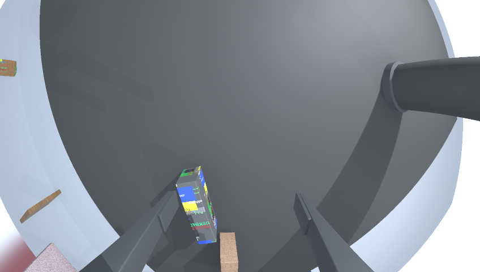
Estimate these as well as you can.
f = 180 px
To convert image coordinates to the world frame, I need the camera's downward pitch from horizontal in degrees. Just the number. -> 79
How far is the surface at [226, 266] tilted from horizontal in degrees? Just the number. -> 0
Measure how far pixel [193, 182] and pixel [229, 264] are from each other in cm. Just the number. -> 11.2
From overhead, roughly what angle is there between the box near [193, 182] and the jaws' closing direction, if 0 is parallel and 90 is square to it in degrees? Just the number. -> 79
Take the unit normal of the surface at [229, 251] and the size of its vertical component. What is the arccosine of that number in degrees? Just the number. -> 90
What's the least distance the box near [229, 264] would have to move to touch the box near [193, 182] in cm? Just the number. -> 2.3
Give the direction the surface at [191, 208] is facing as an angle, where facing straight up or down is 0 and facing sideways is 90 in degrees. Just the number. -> 0
